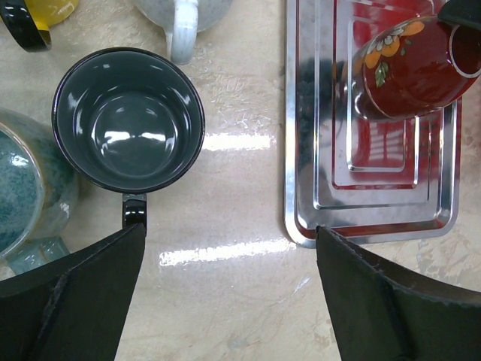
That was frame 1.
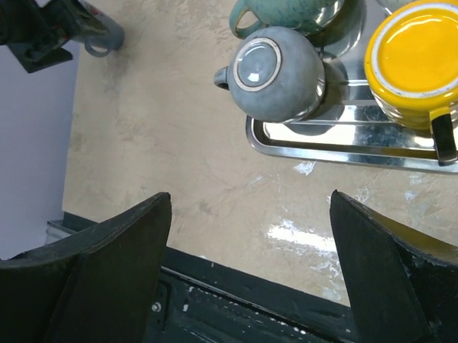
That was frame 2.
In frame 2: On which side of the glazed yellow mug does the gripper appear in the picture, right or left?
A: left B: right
A
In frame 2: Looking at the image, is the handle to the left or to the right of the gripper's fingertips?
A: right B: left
A
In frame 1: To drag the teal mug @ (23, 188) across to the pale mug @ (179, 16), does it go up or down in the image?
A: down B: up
B
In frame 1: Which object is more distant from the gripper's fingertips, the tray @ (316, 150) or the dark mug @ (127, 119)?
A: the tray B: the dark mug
A
